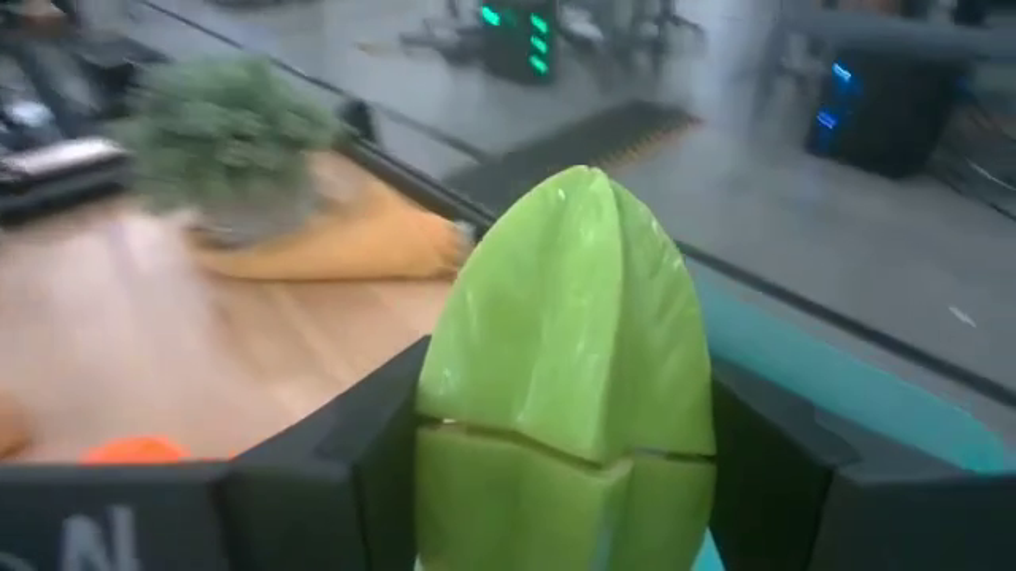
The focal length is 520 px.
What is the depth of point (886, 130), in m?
2.318
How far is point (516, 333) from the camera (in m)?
0.084
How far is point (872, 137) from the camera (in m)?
2.362
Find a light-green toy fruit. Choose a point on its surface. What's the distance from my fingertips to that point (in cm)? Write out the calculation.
Where the fingertips would meet: pixel (556, 368), depth ≈ 10.9 cm
Light-green toy fruit: pixel (565, 473), depth ≈ 7.6 cm
Forward = object depth - fingertip depth = 7.6 - 10.9 = -3.3 cm
Right of the fingertips ≈ -0.2 cm
Down from the fingertips ≈ 1.0 cm
Distance = √(forward² + right² + down²) = √((-3.3)² + (-0.2)² + 1.0²) = 3.5 cm
